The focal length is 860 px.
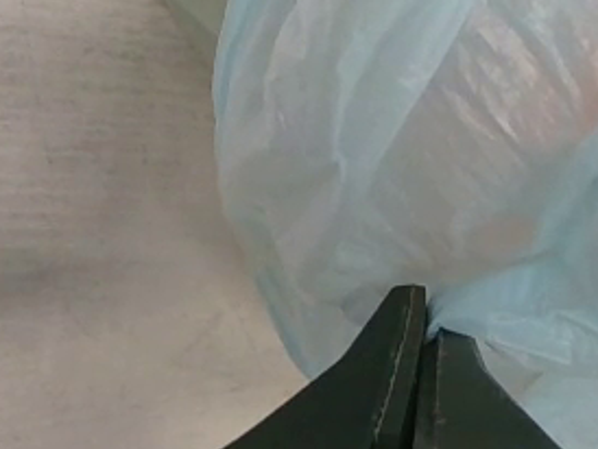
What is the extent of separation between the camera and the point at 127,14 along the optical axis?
200mm

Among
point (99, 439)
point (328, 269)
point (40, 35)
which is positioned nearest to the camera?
point (328, 269)

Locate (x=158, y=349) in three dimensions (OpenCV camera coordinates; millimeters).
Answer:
(-34, 31, 224)

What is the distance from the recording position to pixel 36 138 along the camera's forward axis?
19.8cm

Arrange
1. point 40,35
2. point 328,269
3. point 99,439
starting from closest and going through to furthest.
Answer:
point 328,269
point 40,35
point 99,439

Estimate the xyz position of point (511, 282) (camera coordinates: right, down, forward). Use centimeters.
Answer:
(3.4, 0.9, 13.5)

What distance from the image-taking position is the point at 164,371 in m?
0.23

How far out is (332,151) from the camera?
14.2 cm

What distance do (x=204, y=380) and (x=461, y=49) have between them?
0.440 ft

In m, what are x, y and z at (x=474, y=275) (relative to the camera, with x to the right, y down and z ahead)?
(0.028, 0.008, 0.136)

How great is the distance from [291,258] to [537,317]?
4.7cm

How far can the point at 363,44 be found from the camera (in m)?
0.14

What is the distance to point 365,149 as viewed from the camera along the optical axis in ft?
0.45

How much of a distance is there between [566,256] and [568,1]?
0.04 metres

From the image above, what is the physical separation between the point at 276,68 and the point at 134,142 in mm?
68

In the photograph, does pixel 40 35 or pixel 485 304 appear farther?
pixel 40 35

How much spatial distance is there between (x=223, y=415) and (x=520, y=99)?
142 mm

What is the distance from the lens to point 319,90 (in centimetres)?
14.3

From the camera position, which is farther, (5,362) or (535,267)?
(5,362)

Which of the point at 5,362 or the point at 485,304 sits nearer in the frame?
the point at 485,304

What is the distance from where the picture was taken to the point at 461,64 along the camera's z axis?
0.13 metres

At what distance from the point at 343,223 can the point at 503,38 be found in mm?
40

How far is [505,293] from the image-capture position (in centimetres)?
13.4
